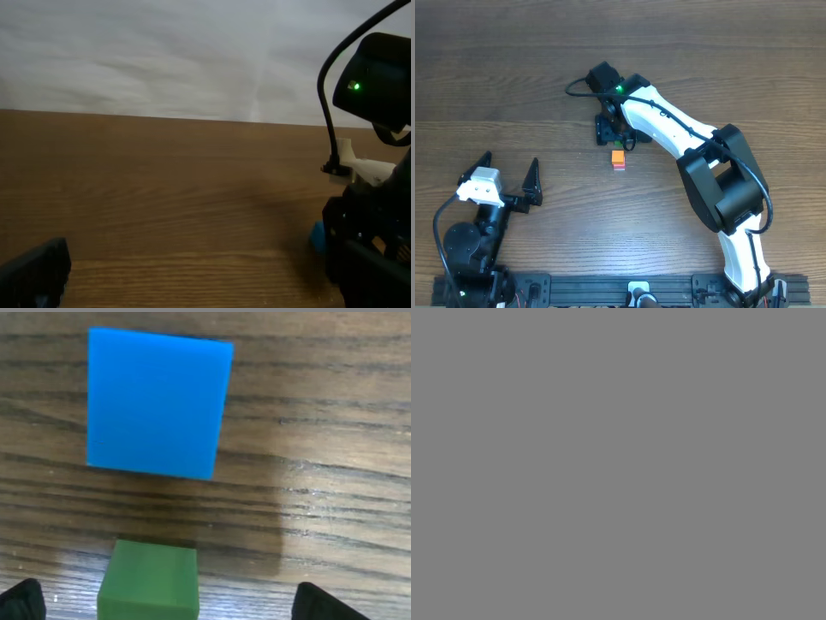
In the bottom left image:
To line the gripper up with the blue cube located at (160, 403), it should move zero centimetres to the left and six centimetres up.
